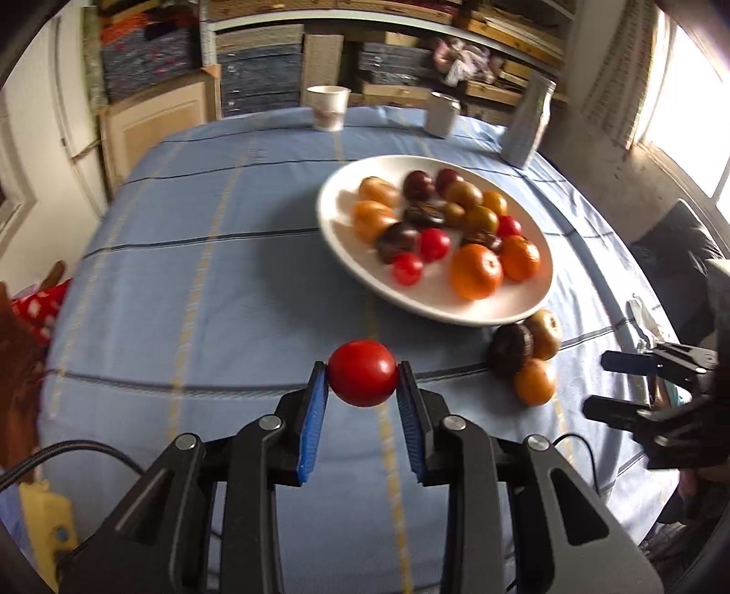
[request] How far should the jaws open to grab the red tomato @ (361,370), in inches? No need to be exact. Spell it out.
[reply] One inch
[request] Who is nearer to the camera, the orange fruit @ (475,265) or the red tomato @ (361,370)?
[reply] The red tomato
[request] How far does the dark wrinkled fruit @ (510,347) lie from the point of view of this shot, in inches? No need to be exact. Spell it out.
[reply] Seven inches
[request] What's the z-distance of the white plate from the camera, in inches? No need to be exact. Spell it out.
[reply] Nine inches
